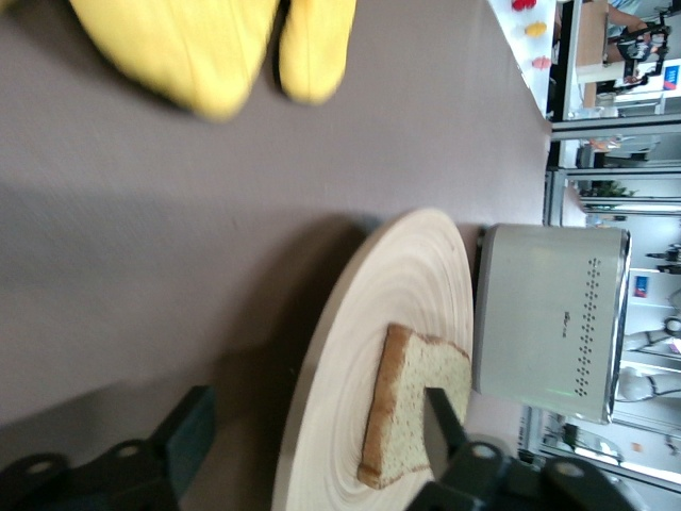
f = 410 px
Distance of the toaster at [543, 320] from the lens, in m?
Close to 0.532 m.
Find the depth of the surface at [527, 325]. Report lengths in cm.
The depth is 54.1 cm.
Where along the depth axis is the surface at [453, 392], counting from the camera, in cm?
That's 35.0 cm.
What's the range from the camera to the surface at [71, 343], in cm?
Looks like 13.7 cm.
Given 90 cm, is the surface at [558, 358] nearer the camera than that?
yes
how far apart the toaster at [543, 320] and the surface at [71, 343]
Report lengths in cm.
Roughly 53.0 cm.
